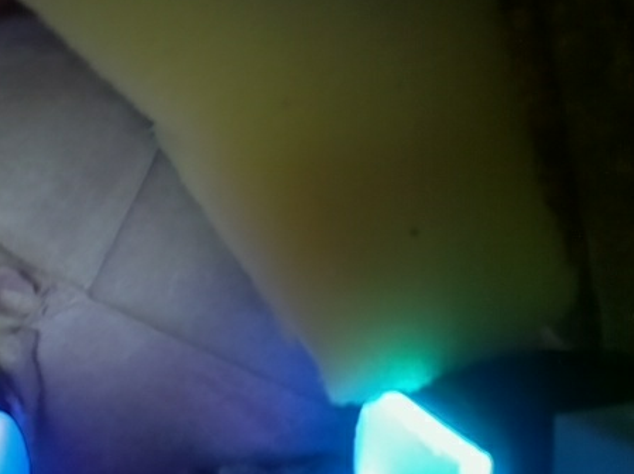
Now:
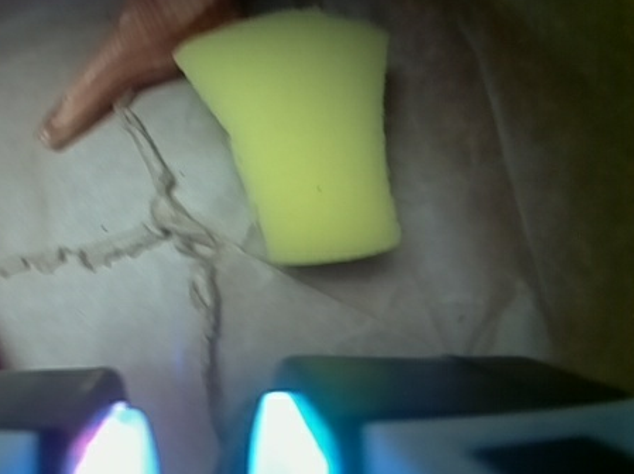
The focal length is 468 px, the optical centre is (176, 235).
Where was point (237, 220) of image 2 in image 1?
[81, 243]
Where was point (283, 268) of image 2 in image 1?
[165, 327]
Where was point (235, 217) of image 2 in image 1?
[75, 236]
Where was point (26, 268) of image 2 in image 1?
out of view
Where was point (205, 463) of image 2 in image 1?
out of view
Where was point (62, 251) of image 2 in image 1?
out of view
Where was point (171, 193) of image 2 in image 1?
out of view
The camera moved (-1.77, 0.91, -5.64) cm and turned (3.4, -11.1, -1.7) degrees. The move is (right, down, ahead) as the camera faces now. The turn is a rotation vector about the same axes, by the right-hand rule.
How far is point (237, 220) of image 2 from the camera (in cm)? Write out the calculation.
In image 1: (81, 243)
Lens distortion: small
With the camera's turn undone = (81, 243) rotated by (-3.4, 11.1, 1.7) degrees = (172, 269)
Shift in x = 172 - 237 = -65 px
Pixels from centre = 172 - 176 = -4 px
Depth = (focal length × move right - pixels from centre × move ahead) / shift = (468 × (-1.77) - (-4) × (-5.64)) / (-65) = (-828.36 - 22.56) / (-65) = -850.92 / (-65) = 13.1 cm
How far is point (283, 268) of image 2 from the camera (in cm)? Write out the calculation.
In image 1: (165, 327)
Lens distortion: small
With the camera's turn undone = (165, 327) rotated by (-3.4, 11.1, 1.7) degrees = (254, 359)
Shift in y = 359 - 268 = 91 px
Pixels from centre = 359 - 235 = 124 px
Depth = (focal length × move down - pixels from centre × move ahead) / shift = (468 × 0.91 - 124 × (-5.64)) / 91 = (425.88 - (-699.36)) / 91 = 1125.24 / 91 = 12.4 cm
